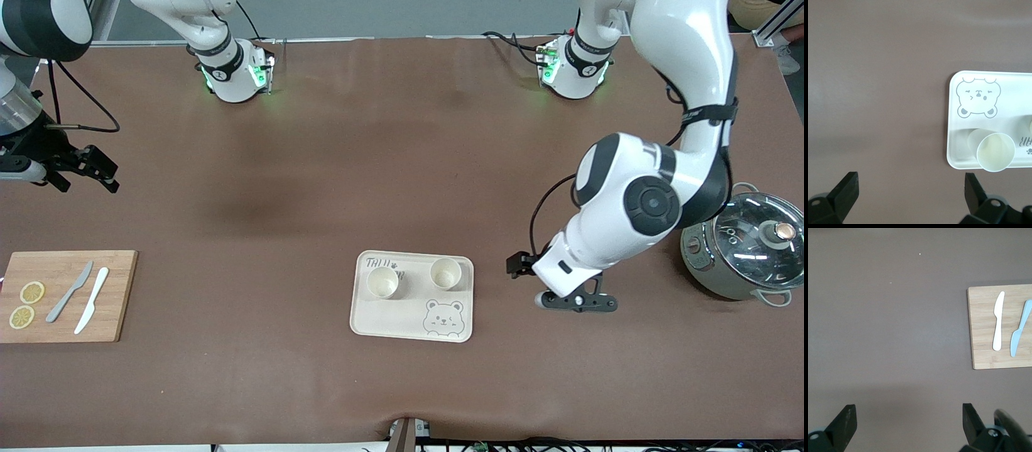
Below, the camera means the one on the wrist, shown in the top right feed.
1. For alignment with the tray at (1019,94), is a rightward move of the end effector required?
Yes
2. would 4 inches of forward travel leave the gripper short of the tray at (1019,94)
Yes
